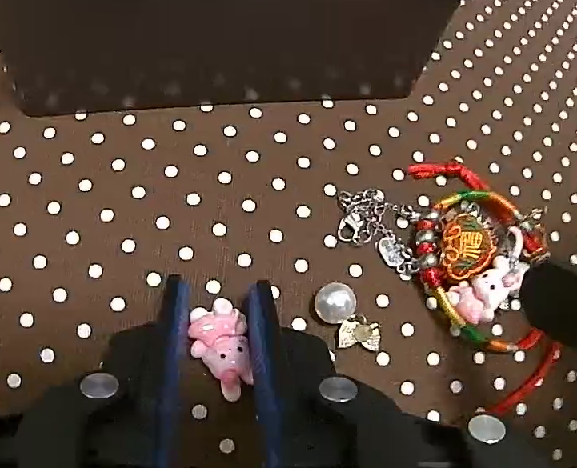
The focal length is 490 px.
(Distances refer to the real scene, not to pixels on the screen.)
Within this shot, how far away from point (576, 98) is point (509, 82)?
44mm

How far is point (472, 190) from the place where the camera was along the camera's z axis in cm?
16.2

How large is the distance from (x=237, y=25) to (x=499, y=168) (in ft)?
0.36

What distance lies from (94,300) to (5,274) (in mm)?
28

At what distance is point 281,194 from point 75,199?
6.2cm

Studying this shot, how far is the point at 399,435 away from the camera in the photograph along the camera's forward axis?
73 millimetres

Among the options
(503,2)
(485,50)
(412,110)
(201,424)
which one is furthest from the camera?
(503,2)

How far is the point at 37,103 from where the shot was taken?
14.1 cm

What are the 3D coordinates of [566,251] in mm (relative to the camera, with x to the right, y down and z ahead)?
(106, 10, 166)

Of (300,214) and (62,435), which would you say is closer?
(62,435)

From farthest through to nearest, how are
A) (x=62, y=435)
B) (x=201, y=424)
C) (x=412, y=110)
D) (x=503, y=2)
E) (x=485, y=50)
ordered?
(x=503, y=2), (x=485, y=50), (x=412, y=110), (x=201, y=424), (x=62, y=435)

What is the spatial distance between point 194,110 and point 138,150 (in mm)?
24

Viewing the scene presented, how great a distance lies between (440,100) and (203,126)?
0.09 meters

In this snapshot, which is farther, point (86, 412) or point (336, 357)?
point (336, 357)

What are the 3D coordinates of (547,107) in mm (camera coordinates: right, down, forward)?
(119, -52, 195)

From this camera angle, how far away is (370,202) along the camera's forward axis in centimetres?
15.5

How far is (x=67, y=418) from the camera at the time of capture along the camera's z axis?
0.224ft

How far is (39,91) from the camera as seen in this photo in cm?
13.7

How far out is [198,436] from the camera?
118mm

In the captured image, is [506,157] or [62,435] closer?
[62,435]

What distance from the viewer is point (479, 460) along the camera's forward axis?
6.5 cm

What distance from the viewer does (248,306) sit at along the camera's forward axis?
13.0cm

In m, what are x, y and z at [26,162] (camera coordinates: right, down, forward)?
(-0.081, -0.021, 0.136)
